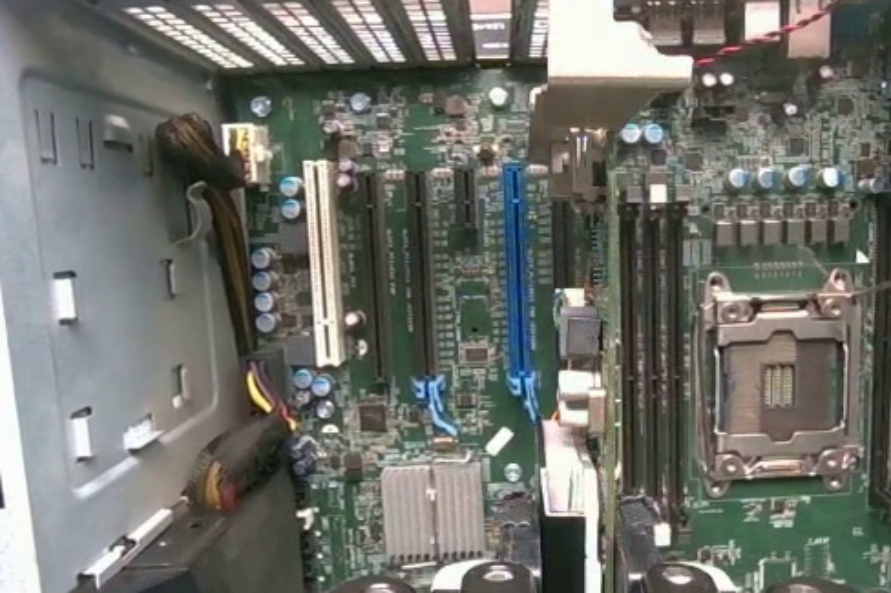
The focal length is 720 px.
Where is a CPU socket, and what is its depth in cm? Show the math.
Position in the image: (775, 367)
Edges: (776, 293), (778, 478)
Apparent size = √((778 − 776)² + (478 − 293)²) = 185 px
Actual size ≈ 8.4 cm
Distance = focal length × actual size ÷ apparent size = 720 × 8.4 ÷ 185 = 32.7 cm
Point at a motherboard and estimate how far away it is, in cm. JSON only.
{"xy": [754, 234], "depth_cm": 31.1}
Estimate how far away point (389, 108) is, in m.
0.304
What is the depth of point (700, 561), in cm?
33.2
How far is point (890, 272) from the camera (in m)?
0.318
